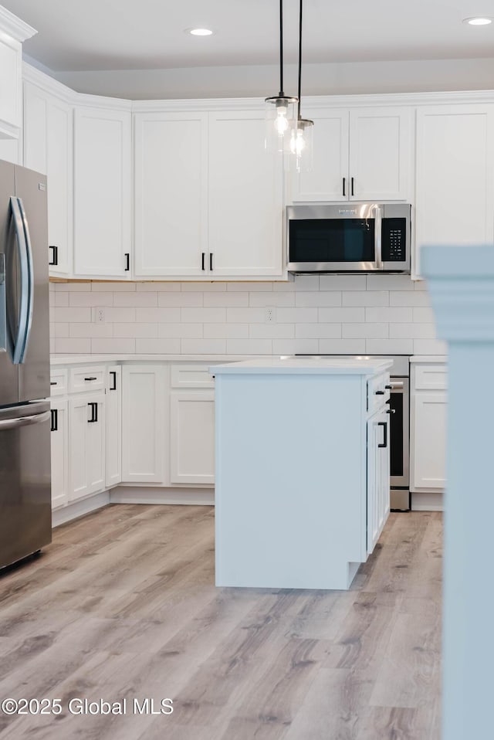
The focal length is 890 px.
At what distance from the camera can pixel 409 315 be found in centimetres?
567

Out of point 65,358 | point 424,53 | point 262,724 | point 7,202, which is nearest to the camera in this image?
point 262,724

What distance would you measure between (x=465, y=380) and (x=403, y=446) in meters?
4.77

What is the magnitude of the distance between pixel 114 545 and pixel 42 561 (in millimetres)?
430

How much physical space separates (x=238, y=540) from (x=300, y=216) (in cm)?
245

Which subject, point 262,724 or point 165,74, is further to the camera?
point 165,74

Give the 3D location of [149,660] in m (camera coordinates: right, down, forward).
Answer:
(-0.29, 0.87, 2.69)

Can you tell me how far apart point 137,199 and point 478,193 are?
2.07 metres

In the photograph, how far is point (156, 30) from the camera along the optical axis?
4.99 m

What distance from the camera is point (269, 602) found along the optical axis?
11.0 feet

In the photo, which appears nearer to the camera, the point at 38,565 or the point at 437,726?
the point at 437,726

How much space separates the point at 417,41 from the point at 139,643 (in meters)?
3.86

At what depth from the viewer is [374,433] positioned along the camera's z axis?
3.73m

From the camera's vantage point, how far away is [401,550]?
4254 millimetres

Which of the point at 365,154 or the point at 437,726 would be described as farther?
the point at 365,154

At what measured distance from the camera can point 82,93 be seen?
559 cm

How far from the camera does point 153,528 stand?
188 inches

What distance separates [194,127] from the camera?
217 inches

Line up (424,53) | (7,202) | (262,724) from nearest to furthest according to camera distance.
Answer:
1. (262,724)
2. (7,202)
3. (424,53)

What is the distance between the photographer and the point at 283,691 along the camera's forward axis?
2455 millimetres

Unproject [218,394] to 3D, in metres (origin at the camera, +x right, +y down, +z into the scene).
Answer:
(-0.11, 0.10, 3.53)

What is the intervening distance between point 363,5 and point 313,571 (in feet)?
9.39

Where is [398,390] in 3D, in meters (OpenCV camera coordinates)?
(0.89, 0.12, 5.25)
